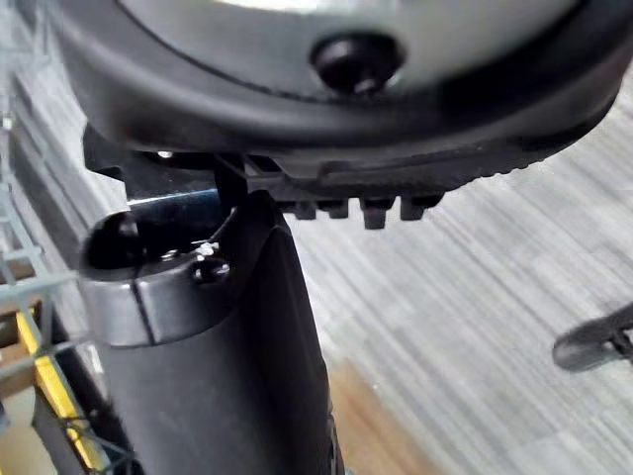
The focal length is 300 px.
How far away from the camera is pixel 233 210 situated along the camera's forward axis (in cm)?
6.3

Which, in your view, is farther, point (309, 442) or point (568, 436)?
point (568, 436)

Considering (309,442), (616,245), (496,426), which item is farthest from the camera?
(496,426)

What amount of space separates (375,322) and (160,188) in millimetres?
837

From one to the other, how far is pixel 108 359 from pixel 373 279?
76.3 centimetres

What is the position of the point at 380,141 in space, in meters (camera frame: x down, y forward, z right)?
(-0.018, 0.052, 0.010)

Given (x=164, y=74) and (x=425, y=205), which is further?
(x=425, y=205)

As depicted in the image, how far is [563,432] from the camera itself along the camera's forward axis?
68.8cm

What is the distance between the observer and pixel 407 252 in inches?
28.21

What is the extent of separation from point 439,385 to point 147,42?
93.7 centimetres

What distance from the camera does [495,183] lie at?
58.0 cm

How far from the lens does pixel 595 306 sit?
1.880 ft

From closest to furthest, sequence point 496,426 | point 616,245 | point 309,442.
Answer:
point 309,442, point 616,245, point 496,426

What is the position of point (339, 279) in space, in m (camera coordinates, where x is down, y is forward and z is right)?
(0.108, 0.851, 0.049)

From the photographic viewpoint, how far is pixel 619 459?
2.112 ft

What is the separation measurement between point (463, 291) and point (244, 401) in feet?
2.360

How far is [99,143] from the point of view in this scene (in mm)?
64

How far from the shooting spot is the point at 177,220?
61 millimetres

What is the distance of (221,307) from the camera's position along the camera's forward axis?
53mm

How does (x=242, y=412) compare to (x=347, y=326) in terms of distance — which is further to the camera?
(x=347, y=326)

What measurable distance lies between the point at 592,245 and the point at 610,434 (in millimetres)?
455

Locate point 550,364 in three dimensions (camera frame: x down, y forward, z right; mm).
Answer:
(270, 652, 502)

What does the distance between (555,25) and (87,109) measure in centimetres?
8.0
